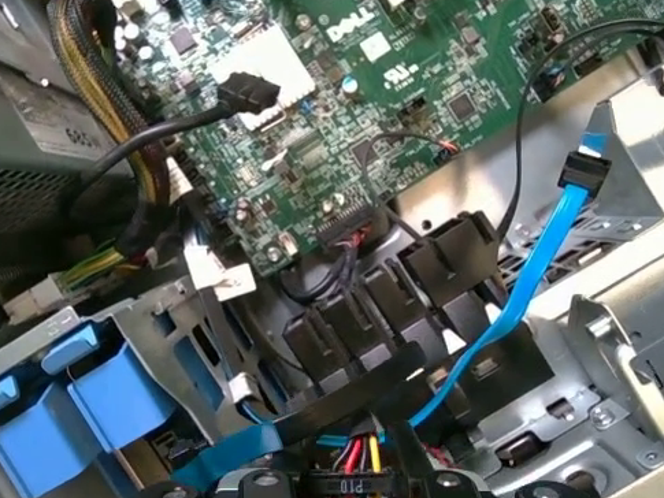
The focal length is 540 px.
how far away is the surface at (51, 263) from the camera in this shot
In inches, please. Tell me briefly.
The surface at (51, 263) sits about 10.2 inches away.
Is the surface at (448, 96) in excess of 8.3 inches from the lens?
Yep.
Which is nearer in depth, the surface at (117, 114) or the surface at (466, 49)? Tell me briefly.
Closer: the surface at (117, 114)
